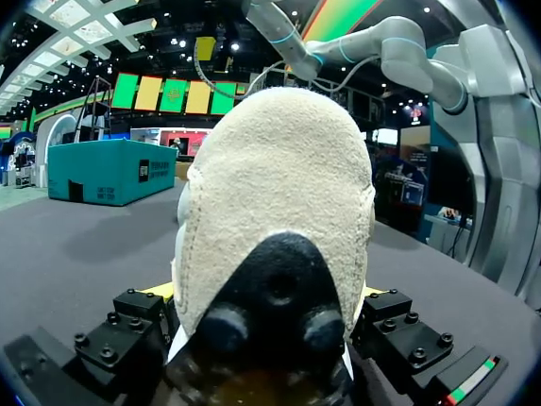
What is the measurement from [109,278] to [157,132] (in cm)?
546.6

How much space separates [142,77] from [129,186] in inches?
234.50

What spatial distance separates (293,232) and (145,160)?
504mm

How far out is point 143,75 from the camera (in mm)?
3914

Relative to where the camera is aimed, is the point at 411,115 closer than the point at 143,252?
No

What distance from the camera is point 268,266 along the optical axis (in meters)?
0.050

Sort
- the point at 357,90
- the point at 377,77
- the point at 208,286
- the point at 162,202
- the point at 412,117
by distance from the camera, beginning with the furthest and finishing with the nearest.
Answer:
the point at 377,77, the point at 412,117, the point at 357,90, the point at 162,202, the point at 208,286

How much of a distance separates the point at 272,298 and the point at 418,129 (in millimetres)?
4907

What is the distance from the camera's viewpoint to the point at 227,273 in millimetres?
51

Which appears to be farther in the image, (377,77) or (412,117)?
(377,77)

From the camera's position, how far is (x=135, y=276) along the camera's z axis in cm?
13.6

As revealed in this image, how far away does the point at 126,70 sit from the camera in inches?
131.96

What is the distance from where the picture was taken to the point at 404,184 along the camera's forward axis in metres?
3.657

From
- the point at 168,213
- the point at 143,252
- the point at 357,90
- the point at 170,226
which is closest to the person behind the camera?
the point at 143,252

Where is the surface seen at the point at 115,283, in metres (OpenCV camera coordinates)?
(-0.127, 0.064, 0.117)

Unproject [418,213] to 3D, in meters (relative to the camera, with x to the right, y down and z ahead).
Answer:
(3.093, 0.193, 3.337)

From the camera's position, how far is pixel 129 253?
170mm

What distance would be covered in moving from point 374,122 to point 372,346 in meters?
2.927

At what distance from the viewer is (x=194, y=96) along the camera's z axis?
14.351 feet

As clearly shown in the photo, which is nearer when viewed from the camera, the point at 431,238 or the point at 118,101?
the point at 431,238

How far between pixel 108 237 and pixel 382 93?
580.6 cm

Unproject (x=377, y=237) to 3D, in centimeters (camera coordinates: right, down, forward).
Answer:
(19.9, 6.3, 33.1)

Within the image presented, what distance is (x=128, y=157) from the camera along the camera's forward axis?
0.339 metres
